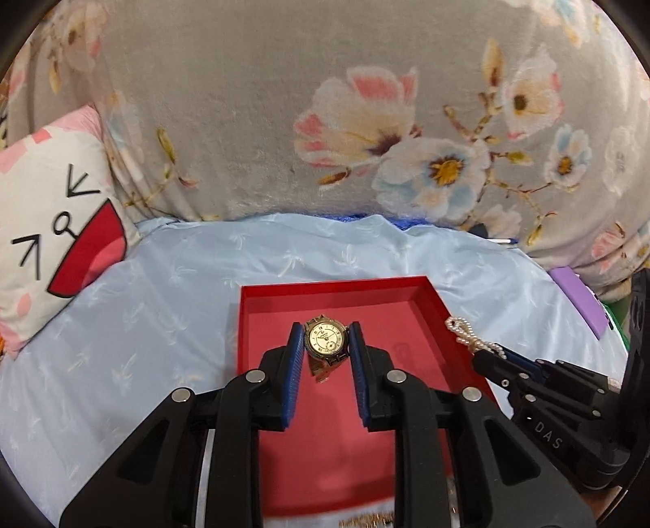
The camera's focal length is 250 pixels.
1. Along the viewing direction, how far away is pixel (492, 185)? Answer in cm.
Roughly 39.1 cm.
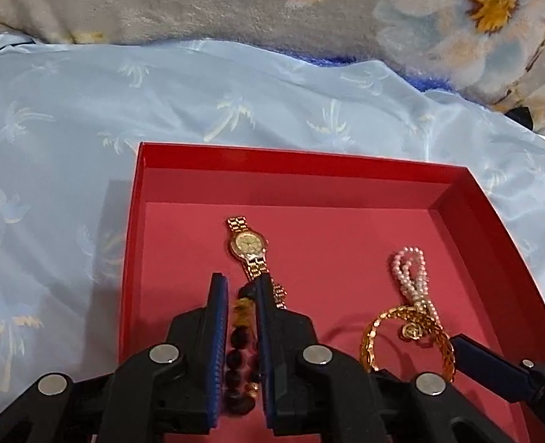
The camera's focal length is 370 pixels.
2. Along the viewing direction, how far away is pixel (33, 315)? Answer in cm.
Roughly 15.8 cm.
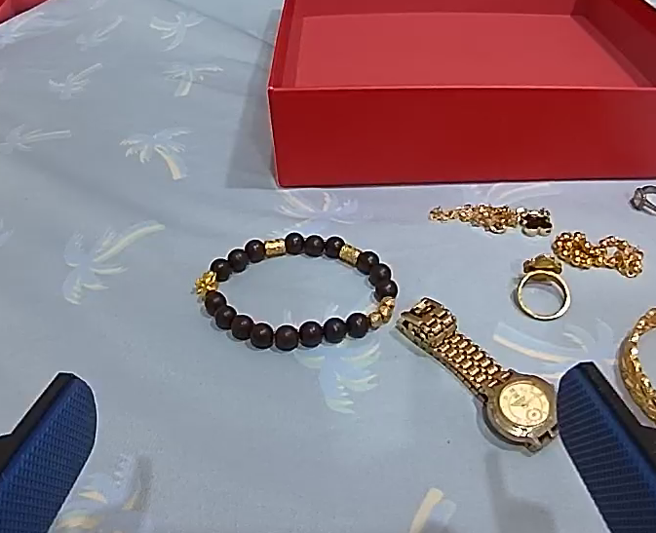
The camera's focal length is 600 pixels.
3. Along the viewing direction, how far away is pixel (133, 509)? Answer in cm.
Roughly 15.4 cm.
